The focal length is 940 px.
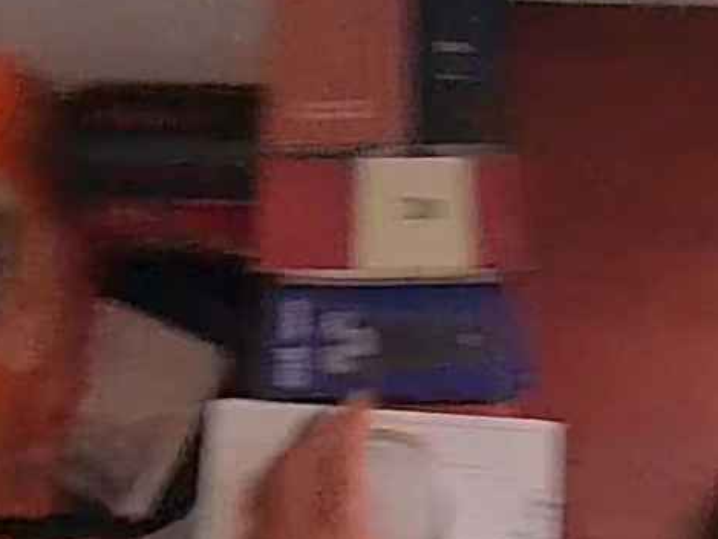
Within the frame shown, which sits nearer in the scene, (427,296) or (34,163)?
(427,296)

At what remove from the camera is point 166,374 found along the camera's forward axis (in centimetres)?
109.9

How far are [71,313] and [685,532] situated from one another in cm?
67.7

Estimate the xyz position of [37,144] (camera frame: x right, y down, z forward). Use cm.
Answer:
(-34.6, -13.7, 103.9)

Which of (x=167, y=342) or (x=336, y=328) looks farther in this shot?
(x=167, y=342)

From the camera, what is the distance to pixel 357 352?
596 millimetres

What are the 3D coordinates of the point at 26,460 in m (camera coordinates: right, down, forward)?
(-0.337, 0.192, 1.001)

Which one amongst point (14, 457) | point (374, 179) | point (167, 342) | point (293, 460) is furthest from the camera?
point (167, 342)

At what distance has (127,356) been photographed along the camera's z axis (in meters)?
1.091

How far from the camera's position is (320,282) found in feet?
1.930

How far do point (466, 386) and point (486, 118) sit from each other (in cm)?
20.6

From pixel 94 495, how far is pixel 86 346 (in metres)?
0.160

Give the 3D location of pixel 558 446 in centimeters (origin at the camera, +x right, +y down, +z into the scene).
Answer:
(12.1, 10.7, 57.5)

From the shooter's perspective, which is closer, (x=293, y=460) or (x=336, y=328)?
(x=293, y=460)

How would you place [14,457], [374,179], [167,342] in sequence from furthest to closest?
[167,342] > [14,457] > [374,179]

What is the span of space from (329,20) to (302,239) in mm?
148

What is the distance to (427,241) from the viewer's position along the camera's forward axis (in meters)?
0.584

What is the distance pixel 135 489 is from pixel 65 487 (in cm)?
7.2

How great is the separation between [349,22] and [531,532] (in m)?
0.340

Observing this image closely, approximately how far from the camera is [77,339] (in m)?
1.069

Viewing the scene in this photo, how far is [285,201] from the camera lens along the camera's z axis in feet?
1.921

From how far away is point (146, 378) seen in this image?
3.573ft

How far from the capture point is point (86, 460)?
3.397 feet
